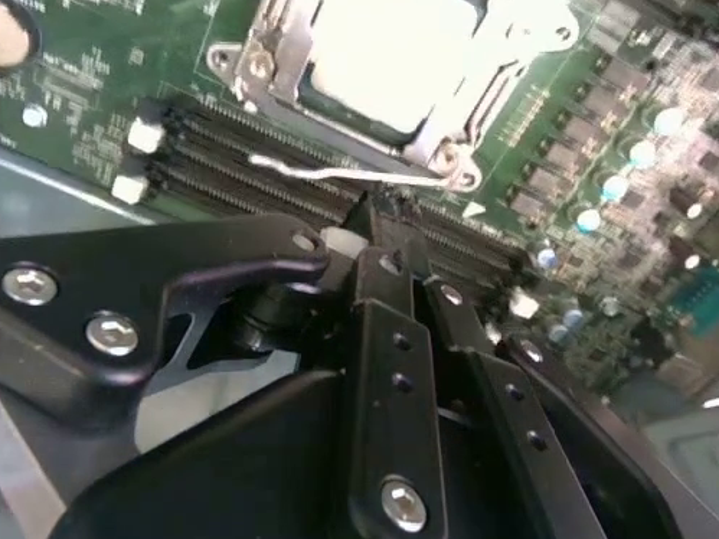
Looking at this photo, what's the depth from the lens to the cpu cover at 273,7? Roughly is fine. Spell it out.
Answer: seven inches
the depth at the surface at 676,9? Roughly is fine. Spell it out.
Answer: seven inches
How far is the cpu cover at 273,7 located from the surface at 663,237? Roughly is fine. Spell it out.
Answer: six inches
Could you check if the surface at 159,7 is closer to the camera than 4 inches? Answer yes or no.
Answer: no
